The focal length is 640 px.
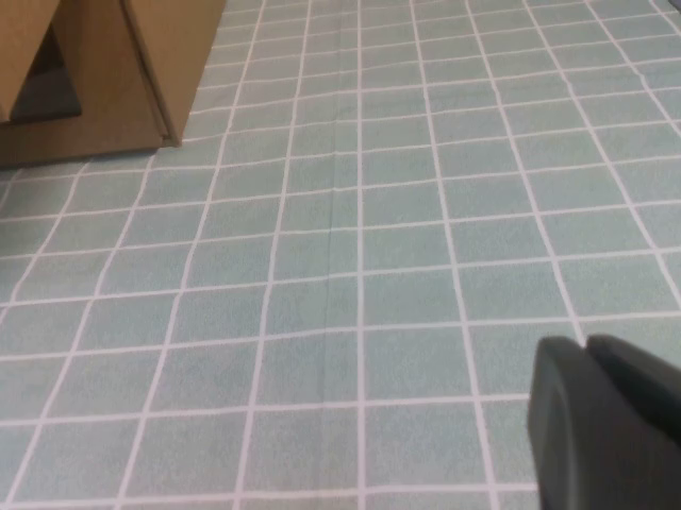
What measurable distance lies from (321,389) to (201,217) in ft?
0.529

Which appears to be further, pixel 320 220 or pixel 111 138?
pixel 111 138

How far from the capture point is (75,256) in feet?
1.266

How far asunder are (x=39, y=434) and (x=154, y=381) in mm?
53

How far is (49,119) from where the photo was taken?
44.8 cm

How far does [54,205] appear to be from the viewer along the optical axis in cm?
43.1

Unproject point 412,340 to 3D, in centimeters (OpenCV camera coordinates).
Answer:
(3.8, 3.4, 30.2)

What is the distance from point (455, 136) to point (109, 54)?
23.2 cm

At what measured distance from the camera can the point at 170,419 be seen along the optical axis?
286 mm

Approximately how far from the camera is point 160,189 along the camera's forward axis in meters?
0.429

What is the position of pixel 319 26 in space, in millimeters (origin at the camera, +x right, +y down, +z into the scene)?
(-11, -228, 605)

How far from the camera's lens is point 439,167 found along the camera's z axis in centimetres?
40.6

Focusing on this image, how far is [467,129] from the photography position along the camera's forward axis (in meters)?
0.436

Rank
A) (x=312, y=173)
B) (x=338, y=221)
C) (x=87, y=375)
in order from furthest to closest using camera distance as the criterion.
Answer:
(x=312, y=173)
(x=338, y=221)
(x=87, y=375)

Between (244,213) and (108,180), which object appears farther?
(108,180)

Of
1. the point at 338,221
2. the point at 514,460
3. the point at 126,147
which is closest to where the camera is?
the point at 514,460

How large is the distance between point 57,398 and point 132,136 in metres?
0.217

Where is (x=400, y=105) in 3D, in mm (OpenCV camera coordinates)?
(51, -120, 472)

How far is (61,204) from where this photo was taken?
43.1 cm

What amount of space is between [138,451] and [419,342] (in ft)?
0.437

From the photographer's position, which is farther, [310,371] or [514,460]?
[310,371]

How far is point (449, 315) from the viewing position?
311 mm

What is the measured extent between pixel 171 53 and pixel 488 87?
0.234 meters
